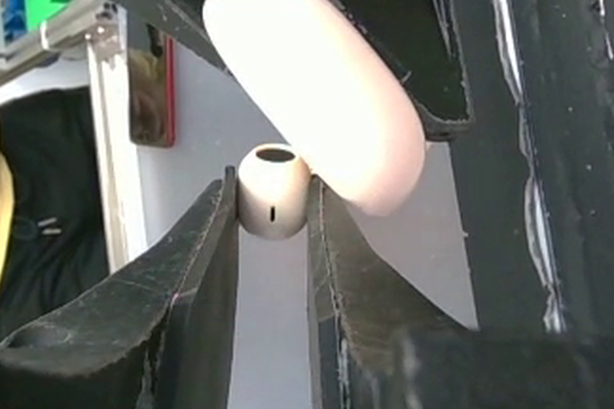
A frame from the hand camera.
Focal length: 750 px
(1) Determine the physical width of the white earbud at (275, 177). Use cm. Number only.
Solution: 1.3
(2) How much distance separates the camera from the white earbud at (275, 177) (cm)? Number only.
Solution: 13.9
